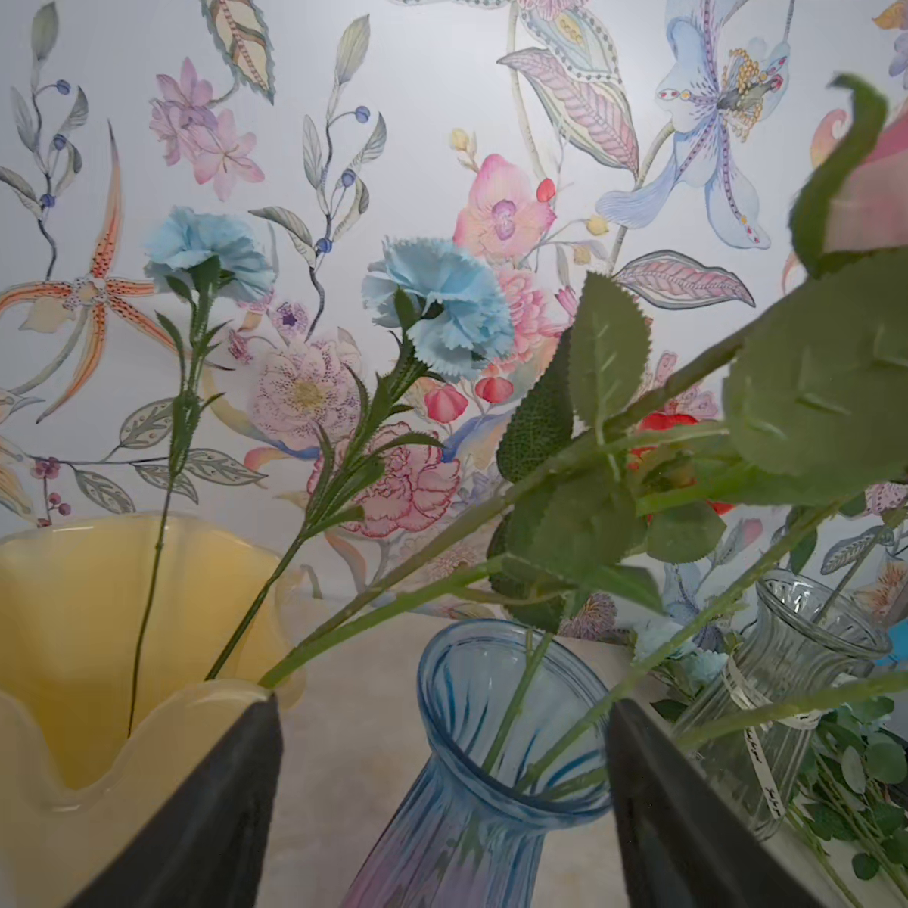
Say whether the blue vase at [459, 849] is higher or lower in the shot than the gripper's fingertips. The blue vase at [459, 849] is lower in the shot.
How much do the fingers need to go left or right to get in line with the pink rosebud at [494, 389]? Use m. 0.051m right.
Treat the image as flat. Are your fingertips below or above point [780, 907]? The fingertips appear above point [780, 907] in the image.
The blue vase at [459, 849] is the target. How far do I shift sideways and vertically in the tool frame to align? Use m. It's 0.006m right and 0.161m down in the gripper's frame.
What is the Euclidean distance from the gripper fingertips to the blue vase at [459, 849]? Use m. About 0.173m.
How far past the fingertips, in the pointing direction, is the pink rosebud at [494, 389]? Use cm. It's 43.2cm.
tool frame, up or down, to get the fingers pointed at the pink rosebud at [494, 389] It's down in the gripper's frame.
